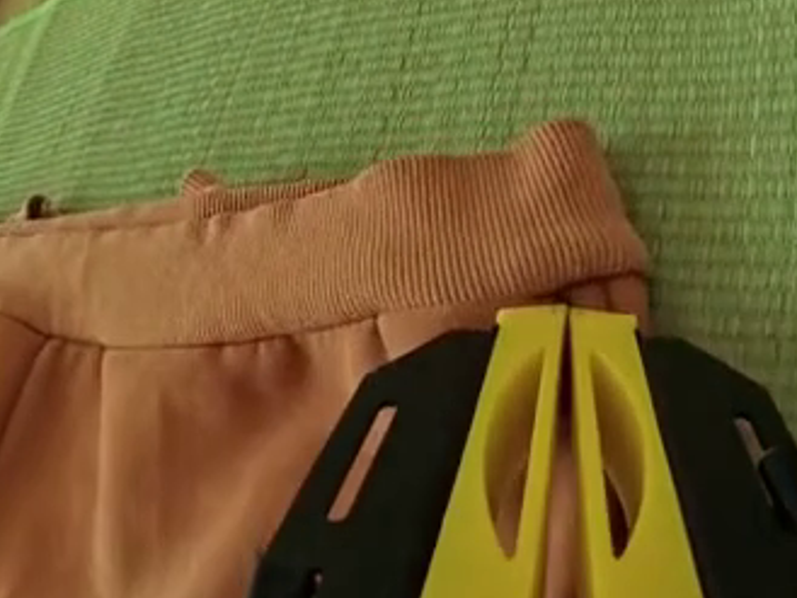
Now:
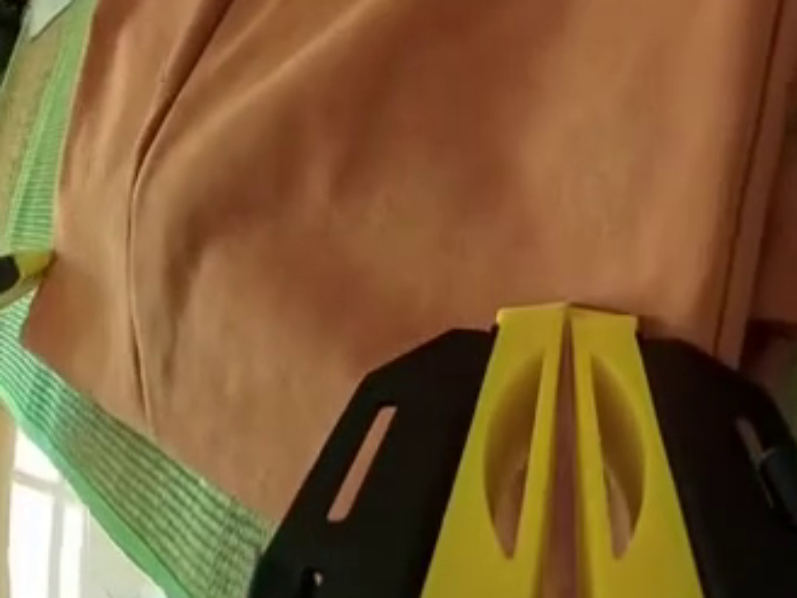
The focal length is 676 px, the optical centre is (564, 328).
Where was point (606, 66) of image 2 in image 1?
out of view
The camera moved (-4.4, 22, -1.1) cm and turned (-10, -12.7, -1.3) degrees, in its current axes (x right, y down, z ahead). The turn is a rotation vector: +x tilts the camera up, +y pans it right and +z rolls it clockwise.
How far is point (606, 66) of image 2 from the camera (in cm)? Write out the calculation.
Match in image 1: out of view, so can't triangulate
Estimated depth: about 19.7 cm
